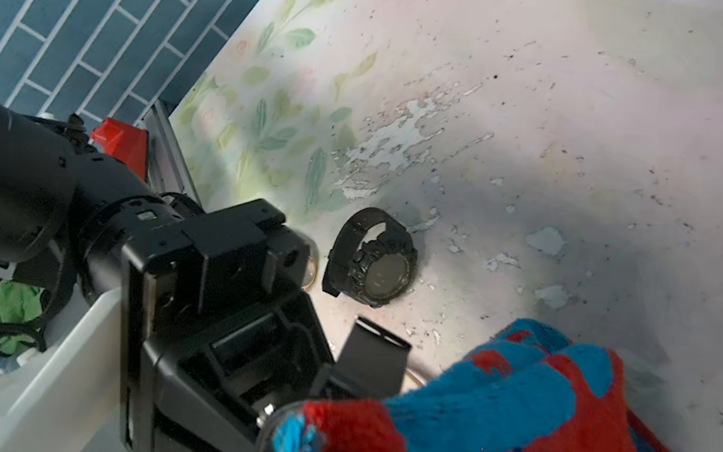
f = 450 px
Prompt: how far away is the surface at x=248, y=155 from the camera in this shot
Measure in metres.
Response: About 0.510 m

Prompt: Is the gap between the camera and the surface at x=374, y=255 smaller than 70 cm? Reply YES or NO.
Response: YES

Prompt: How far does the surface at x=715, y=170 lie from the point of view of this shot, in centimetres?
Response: About 30.0 cm

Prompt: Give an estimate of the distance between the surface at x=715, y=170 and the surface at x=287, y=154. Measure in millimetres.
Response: About 335 mm

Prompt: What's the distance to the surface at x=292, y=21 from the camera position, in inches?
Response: About 21.3 in

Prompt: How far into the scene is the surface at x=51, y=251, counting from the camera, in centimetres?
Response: About 18.7 cm

